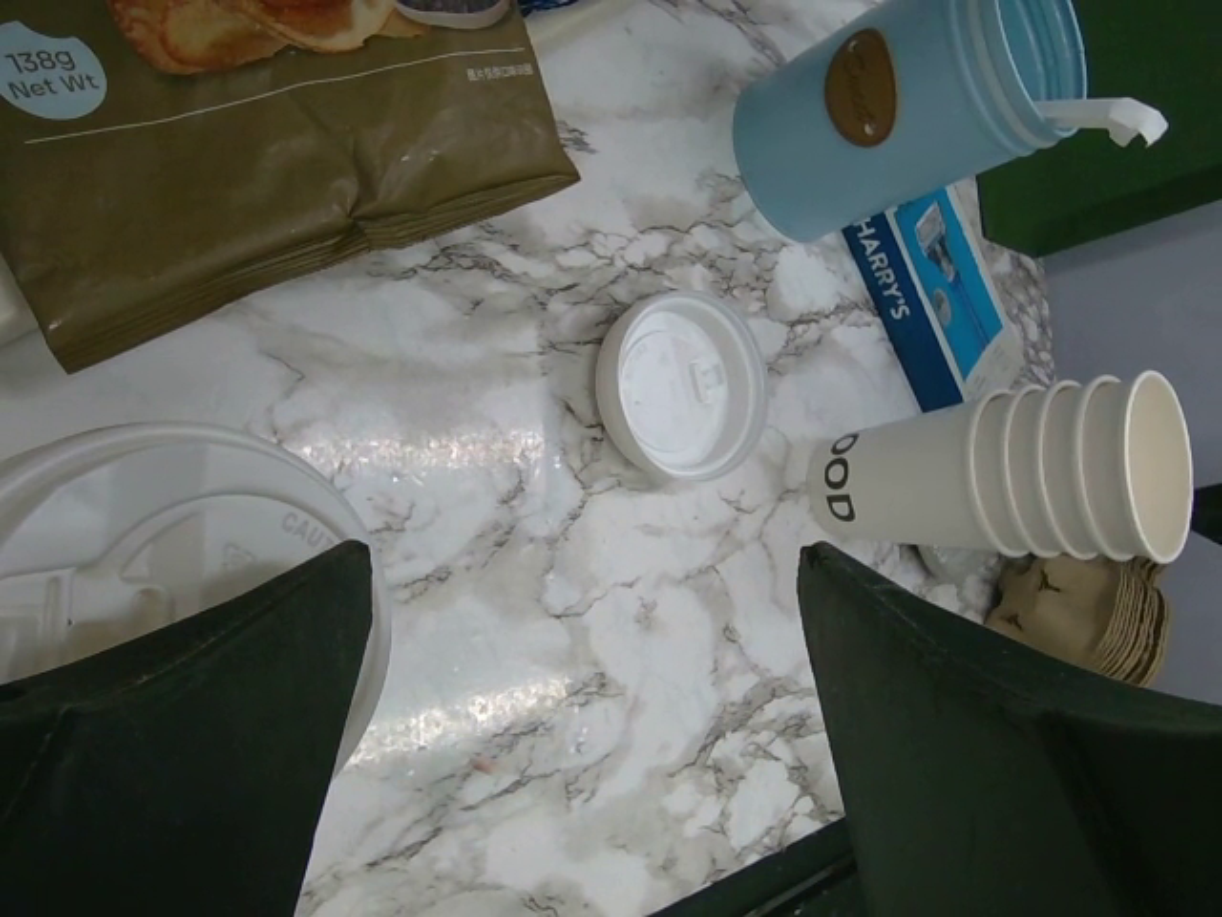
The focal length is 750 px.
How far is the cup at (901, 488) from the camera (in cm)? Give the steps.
Real span ≈ 6.8 cm
Edges: (897, 422), (906, 542)
Span in the image = sqrt((906 - 897)^2 + (542 - 422)^2) = 120 px
Distance from the camera = focal length * real span / span in the image = 750 * 6.8 / 120 = 42.5 cm
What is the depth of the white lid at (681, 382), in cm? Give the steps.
Real span ≈ 9.0 cm
Edges: (681, 293), (681, 478)
Span in the image = 478 - 293 = 185 px
Distance from the camera = focal length * real span / span in the image = 750 * 9.0 / 185 = 36.5 cm
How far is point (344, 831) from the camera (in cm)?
27.1
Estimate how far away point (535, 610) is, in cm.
33.1
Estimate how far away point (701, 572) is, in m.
0.397
